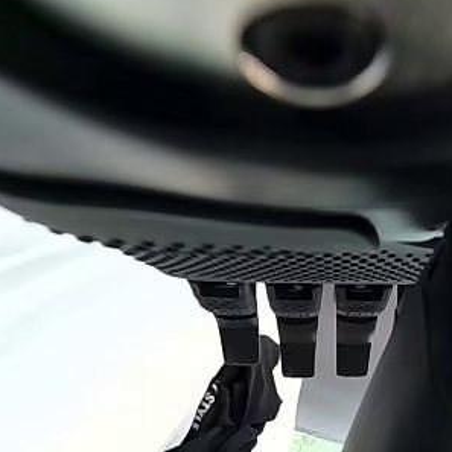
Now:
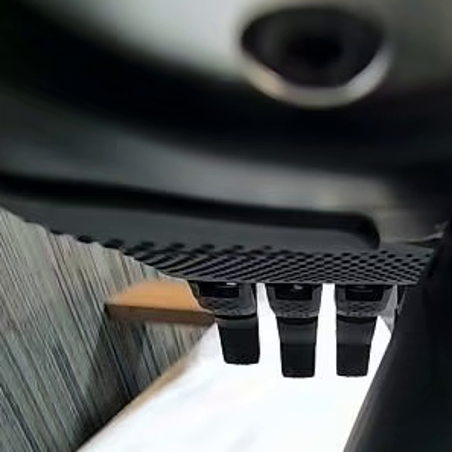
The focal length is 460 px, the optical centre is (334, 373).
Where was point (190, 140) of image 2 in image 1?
on the gripper
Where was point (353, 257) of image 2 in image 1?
on the gripper
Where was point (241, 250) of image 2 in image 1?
on the gripper
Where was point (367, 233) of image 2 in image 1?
on the gripper
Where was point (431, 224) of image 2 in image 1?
on the gripper
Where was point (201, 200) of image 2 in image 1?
on the gripper
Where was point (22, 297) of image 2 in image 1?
out of view
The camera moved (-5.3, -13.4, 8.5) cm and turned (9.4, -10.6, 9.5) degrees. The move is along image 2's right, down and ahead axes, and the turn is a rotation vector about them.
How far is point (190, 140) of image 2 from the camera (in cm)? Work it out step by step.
In image 1: it moves with the camera, so can't triangulate
Depth ≈ 4.8 cm
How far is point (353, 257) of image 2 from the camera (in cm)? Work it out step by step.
In image 1: it moves with the camera, so can't triangulate
Depth ≈ 8.1 cm
